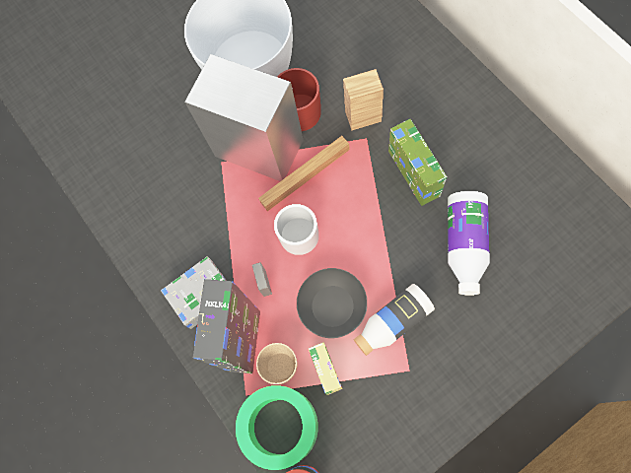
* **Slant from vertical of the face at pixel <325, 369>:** 90 degrees
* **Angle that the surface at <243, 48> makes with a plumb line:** 90 degrees
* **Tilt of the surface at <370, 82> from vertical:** 90 degrees
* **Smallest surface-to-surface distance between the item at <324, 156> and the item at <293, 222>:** 3.3 cm
